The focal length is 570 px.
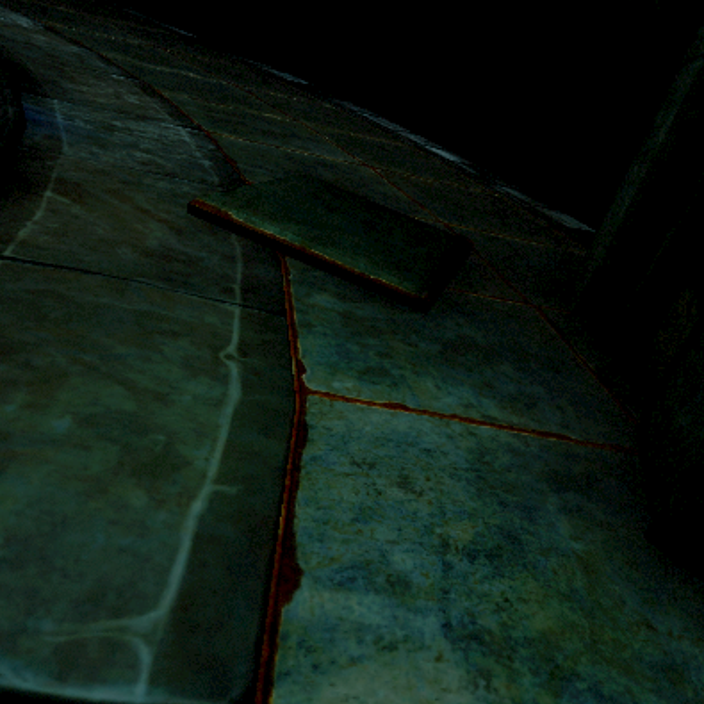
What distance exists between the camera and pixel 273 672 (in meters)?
0.65

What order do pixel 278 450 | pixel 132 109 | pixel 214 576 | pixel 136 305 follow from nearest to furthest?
pixel 214 576 → pixel 278 450 → pixel 136 305 → pixel 132 109

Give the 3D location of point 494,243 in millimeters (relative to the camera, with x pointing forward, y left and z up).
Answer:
(2695, -691, 514)

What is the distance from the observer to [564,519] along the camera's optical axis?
3.35 ft

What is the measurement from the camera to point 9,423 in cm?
89

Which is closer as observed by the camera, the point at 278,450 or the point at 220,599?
the point at 220,599

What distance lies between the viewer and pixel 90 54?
11.9ft

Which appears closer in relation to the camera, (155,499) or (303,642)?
(303,642)

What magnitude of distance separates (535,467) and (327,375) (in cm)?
48

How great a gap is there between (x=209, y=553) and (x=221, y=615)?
0.32 feet

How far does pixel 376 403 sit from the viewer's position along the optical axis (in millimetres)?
1198

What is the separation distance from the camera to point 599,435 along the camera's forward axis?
4.40 ft

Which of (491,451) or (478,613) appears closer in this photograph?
(478,613)

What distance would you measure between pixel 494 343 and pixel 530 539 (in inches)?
31.3

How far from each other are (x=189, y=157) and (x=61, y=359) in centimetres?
154

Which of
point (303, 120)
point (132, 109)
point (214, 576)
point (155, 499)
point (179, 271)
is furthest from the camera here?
point (303, 120)

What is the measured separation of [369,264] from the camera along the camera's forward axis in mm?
1738

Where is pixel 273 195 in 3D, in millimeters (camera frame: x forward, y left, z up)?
(2063, 260, 540)

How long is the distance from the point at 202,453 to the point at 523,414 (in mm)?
759

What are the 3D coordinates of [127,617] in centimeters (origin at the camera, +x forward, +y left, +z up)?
(67, 25, -31)

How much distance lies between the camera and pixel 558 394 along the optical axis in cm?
148

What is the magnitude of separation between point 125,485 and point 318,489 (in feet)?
0.92

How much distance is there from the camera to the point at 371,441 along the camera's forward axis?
3.54 feet
